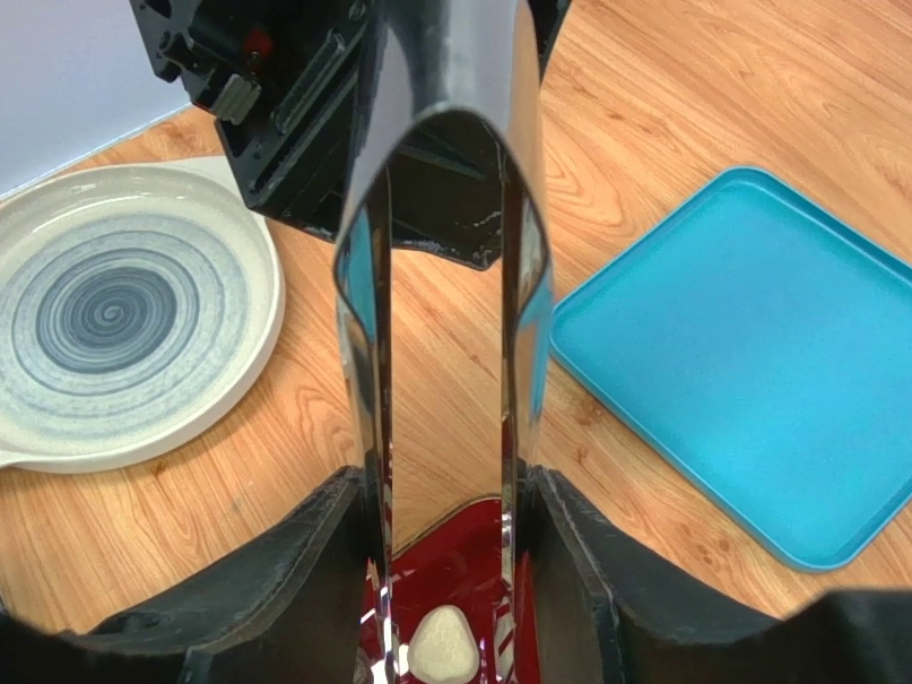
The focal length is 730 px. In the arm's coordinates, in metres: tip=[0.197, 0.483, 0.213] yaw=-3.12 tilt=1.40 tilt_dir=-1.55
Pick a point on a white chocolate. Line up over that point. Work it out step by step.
White chocolate: pixel (442, 657)
Where the gripper would land: (448, 655)
Gap right in the picture: about -0.003 m
Gap up in the picture: about -0.001 m
Picture right, in the arm's axes = (cos(yaw), sin(yaw)) = (cos(-3.12), sin(-3.12)) = (-1.000, -0.022)
Picture up, in the arm's axes = (-sin(yaw), cos(yaw)) = (0.022, -1.000)
Move = gap right * picture right + gap up * picture up = -0.003 * (-1.000, -0.022) + (-0.001) * (0.022, -1.000) = (0.003, 0.001) m
Goal = tip + move = (0.197, 0.483) + (0.003, 0.001) = (0.200, 0.484) m
Length of the move = sqrt(0.003^2 + 0.001^2) = 0.003 m
Lined up already (within 0.02 m)? 0.003 < 0.02, so yes
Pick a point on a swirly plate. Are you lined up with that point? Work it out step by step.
Swirly plate: pixel (101, 312)
Where the gripper would land: (448, 655)
Gap right in the picture: about -0.186 m
Gap up in the picture: about 0.175 m
Picture right, in the arm's axes = (cos(yaw), sin(yaw)) = (cos(-3.12), sin(-3.12)) = (-1.000, -0.022)
Picture up, in the arm's axes = (-sin(yaw), cos(yaw)) = (0.022, -1.000)
Move = gap right * picture right + gap up * picture up = -0.186 * (-1.000, -0.022) + 0.175 * (0.022, -1.000) = (0.190, -0.171) m
Goal = tip + move = (0.197, 0.483) + (0.190, -0.171) = (0.387, 0.312) m
Length of the move = sqrt(0.190^2 + (-0.171)^2) = 0.256 m
Lined up (within 0.02 m)? 0.256 >= 0.02, so no
